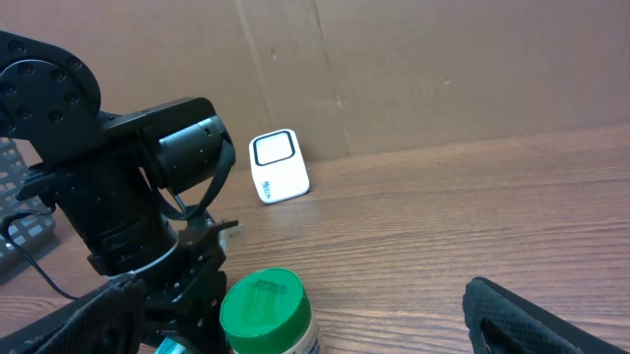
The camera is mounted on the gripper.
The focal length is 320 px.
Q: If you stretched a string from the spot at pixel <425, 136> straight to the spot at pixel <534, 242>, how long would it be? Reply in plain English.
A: approx 30.3 cm
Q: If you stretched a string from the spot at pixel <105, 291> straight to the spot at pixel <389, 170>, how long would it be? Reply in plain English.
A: approx 51.3 cm
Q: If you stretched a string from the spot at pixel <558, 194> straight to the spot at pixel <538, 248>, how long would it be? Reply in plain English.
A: approx 11.0 cm
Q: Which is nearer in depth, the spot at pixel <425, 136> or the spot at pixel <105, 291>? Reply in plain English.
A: The spot at pixel <105, 291> is nearer the lens.
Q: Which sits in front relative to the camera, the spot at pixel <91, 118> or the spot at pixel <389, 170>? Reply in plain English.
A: The spot at pixel <91, 118> is the nearer one.
